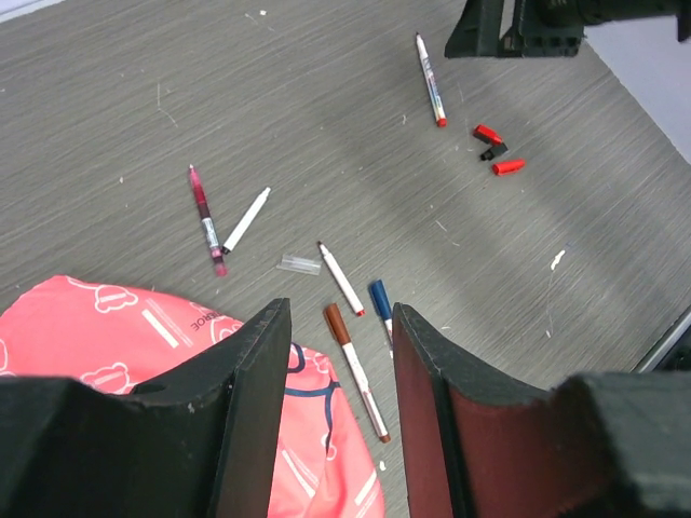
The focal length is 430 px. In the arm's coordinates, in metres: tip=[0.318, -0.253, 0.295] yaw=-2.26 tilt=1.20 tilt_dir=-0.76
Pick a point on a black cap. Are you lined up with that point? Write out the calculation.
Black cap: pixel (493, 151)
Going straight down, the gripper lands at: (283, 364)
Gap right in the picture ~ 0.235 m
Gap up in the picture ~ 0.254 m
Picture right, in the arm's axes = (cos(yaw), sin(yaw)) = (cos(-2.26), sin(-2.26)) = (-0.636, -0.772)
Picture up, in the arm's axes = (-sin(yaw), cos(yaw)) = (0.772, -0.636)
Move = gap right * picture right + gap up * picture up = 0.235 * (-0.636, -0.772) + 0.254 * (0.772, -0.636) = (0.047, -0.343) m
New position = tip + move = (0.318, -0.253) + (0.047, -0.343) = (0.365, -0.596) m
Length of the move = sqrt(0.047**2 + (-0.343)**2) = 0.346 m
Lined up (within 0.02 m)? 0.346 >= 0.02, so no
